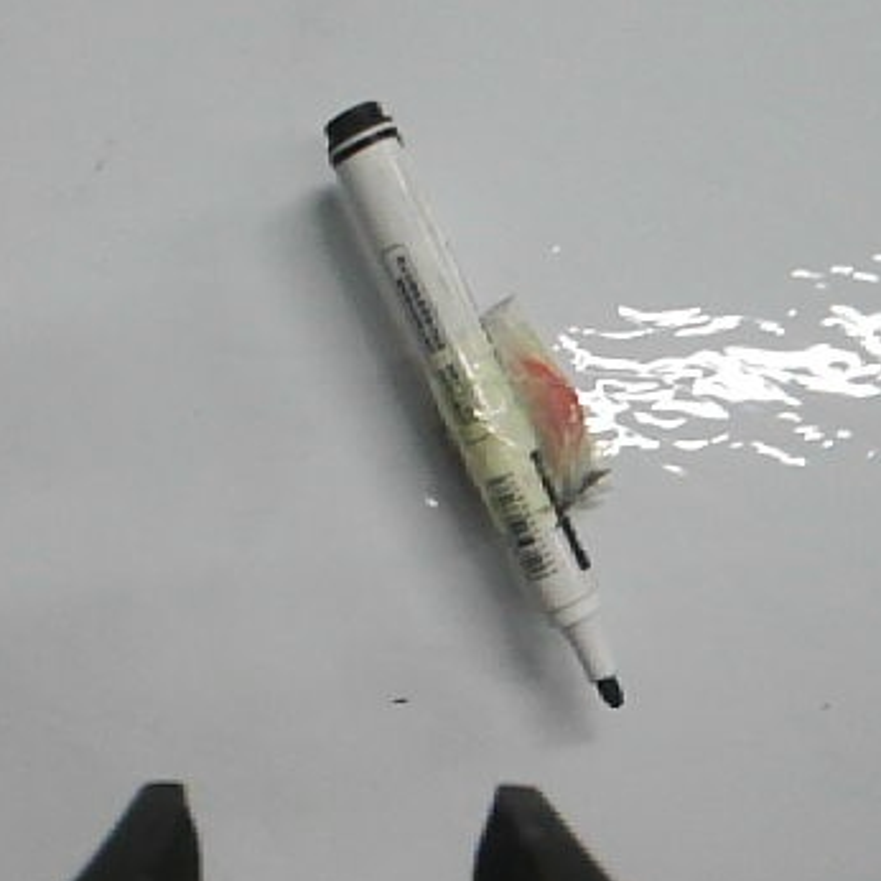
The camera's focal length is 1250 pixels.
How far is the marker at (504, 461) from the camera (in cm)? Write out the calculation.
Physical size ≈ 13.5 cm
Edge pixels: (345, 113), (616, 706)
Size in the image = √((616 − 345)² + (706 − 113)²) = 652 px
Distance from the camera = focal length × physical size ÷ size in the image = 1250 × 13.5 ÷ 652 = 25.9 cm
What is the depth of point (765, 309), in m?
0.28
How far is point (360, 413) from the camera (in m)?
0.28
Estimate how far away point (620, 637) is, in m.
0.28
